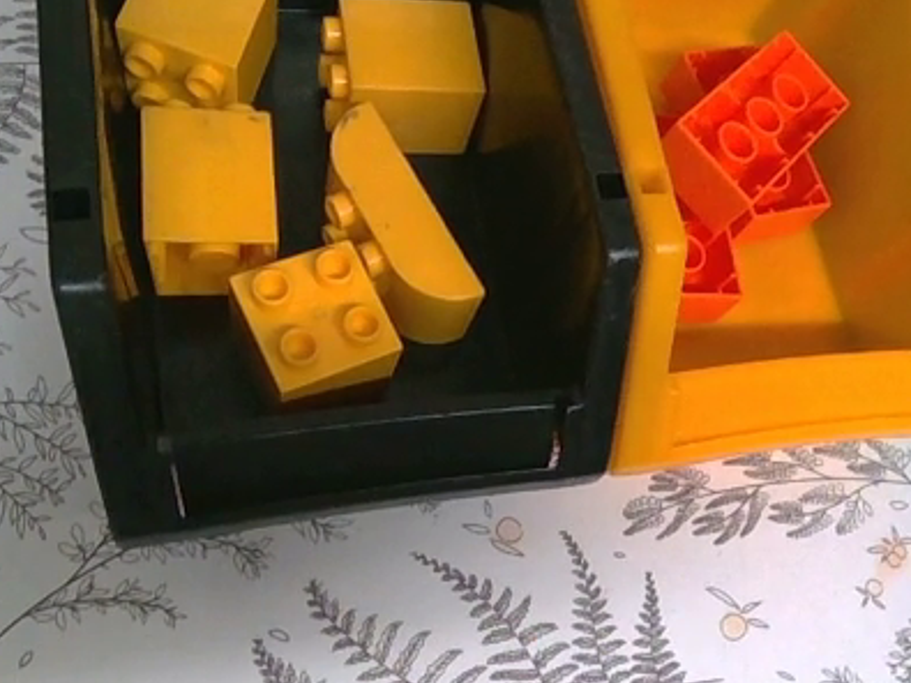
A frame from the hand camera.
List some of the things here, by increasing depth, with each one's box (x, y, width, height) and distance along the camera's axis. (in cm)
yellow toy brick: [231, 242, 170, 162], 21.5 cm
yellow toy brick: [141, 106, 136, 189], 22.5 cm
yellow toy brick: [323, 104, 161, 240], 23.4 cm
red toy brick: [662, 32, 187, 199], 26.6 cm
red toy brick: [678, 212, 62, 113], 27.4 cm
red toy brick: [662, 46, 97, 69], 29.8 cm
red toy brick: [733, 155, 97, 87], 30.0 cm

